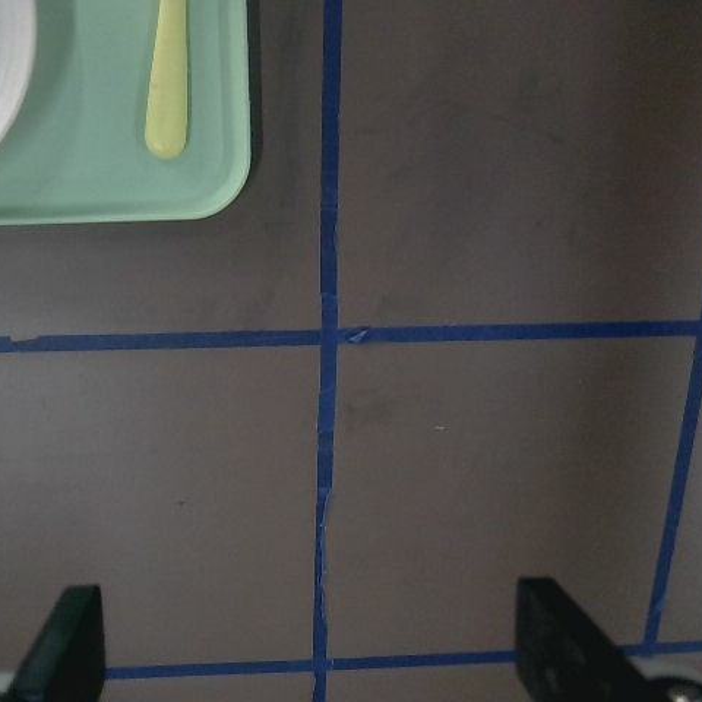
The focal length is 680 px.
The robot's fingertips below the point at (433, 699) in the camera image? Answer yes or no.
No.
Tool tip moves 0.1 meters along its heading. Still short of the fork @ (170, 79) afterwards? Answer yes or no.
Yes.
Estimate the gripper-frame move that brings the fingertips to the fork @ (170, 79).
0.058 meters to the left / 0.181 meters up / 0.217 meters forward.
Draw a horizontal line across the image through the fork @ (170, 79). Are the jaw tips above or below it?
Below.
